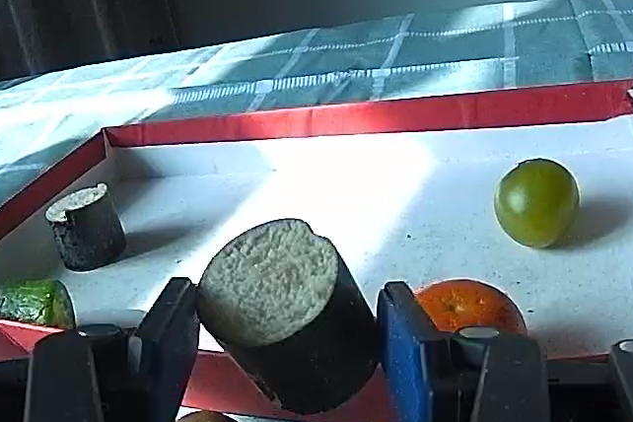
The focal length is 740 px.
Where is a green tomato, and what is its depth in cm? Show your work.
Position in the image: (538, 194)
Edges: (516, 240), (555, 163)
Size in the image = sqrt((555 - 516)**2 + (240 - 163)**2) = 86 px
Actual size ~ 3.4 cm
Depth = focal length * actual size / size in the image = 740 * 3.4 / 86 = 29.3 cm
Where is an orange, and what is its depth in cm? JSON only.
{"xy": [461, 301], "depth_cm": 21.2}
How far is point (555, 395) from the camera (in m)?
0.08
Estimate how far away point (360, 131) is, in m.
0.38
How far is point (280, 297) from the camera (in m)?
0.13
